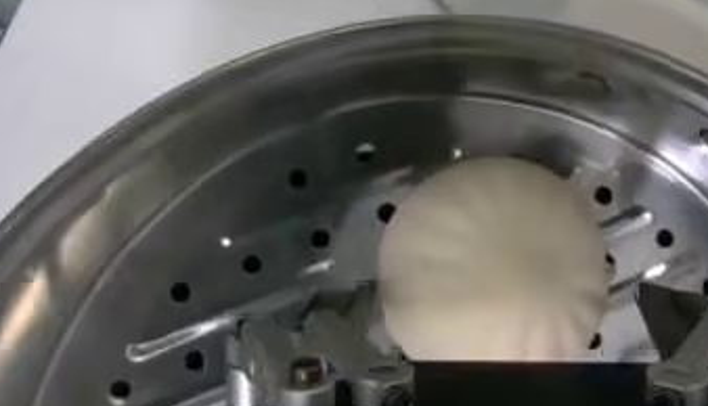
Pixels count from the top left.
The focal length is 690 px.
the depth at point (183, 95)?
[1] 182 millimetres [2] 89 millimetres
[1] 182 millimetres
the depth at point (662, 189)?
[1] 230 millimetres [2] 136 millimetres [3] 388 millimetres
[1] 230 millimetres
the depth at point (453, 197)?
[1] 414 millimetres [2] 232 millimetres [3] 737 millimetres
[2] 232 millimetres
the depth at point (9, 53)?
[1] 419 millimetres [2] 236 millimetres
[1] 419 millimetres
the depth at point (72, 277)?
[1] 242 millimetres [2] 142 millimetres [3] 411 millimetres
[1] 242 millimetres
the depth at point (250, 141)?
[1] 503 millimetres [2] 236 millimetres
[2] 236 millimetres
